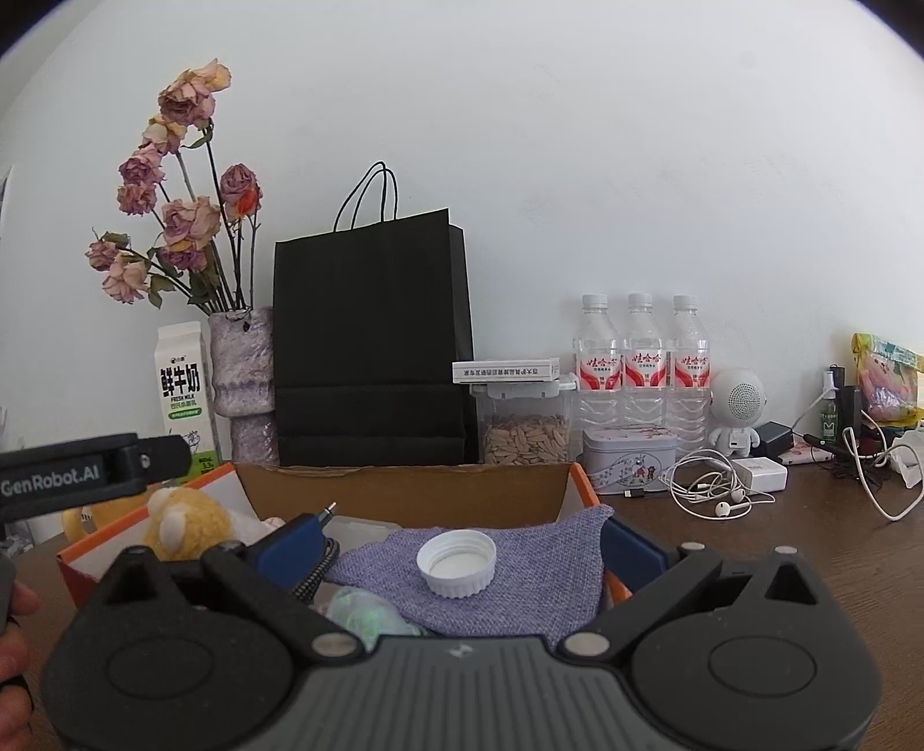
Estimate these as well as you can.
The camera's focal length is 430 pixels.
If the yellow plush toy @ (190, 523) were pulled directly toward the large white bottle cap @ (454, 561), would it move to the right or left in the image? right
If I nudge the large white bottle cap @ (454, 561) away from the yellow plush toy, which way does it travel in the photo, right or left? right
